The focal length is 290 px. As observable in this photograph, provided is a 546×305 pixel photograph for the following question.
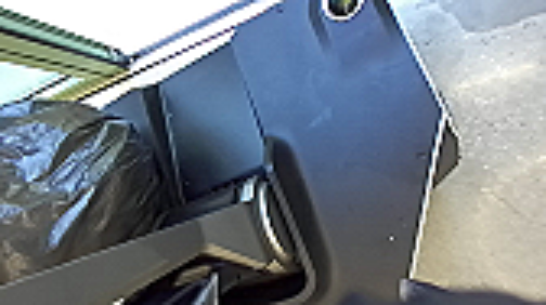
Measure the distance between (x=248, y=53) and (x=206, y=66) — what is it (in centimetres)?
10.6

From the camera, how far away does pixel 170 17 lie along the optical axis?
0.786 metres

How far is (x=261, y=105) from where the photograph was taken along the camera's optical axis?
1.441 feet

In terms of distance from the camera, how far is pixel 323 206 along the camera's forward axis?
38.9 centimetres

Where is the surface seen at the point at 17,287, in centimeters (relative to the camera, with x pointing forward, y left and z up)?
(15.6, 13.6, -7.2)

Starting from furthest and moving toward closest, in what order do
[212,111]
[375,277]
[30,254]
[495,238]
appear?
1. [495,238]
2. [212,111]
3. [375,277]
4. [30,254]

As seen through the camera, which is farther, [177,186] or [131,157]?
[177,186]

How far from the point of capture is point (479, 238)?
1.988 feet

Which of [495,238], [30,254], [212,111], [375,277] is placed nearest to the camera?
[30,254]

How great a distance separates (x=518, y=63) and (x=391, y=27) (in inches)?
15.07

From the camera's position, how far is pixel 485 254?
0.603 m

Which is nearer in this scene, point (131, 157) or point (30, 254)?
point (30, 254)

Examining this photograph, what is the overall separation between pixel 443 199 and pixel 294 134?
0.411 metres

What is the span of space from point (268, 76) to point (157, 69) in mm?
494

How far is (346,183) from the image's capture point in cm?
38.6

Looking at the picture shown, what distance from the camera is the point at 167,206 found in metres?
0.453

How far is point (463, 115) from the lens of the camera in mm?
605

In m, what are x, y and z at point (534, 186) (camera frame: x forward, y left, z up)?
(0.575, -0.516, -0.067)

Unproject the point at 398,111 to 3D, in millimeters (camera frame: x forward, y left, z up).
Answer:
(375, -161, 52)

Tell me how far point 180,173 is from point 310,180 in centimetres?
24.2

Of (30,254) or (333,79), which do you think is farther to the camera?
(333,79)

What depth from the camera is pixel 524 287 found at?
1.847ft

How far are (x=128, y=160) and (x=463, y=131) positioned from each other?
2.051ft
